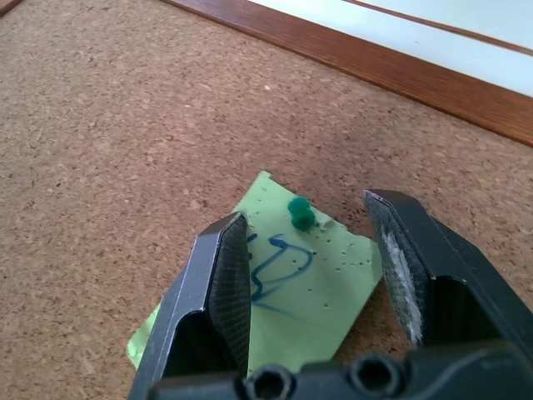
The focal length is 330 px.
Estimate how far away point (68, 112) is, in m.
0.155
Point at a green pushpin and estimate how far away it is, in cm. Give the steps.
Position in the image: (302, 221)
Edge pixels: (294, 198), (307, 229)
Apparent span = √((307 - 294)² + (229 - 198)²) = 34 px
Physical span ≈ 1.1 cm
Distance from the camera = focal length · physical span / apparent span = 330 · 1.1 / 34 = 10.7 cm
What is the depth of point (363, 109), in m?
0.127
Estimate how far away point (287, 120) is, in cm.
13.1
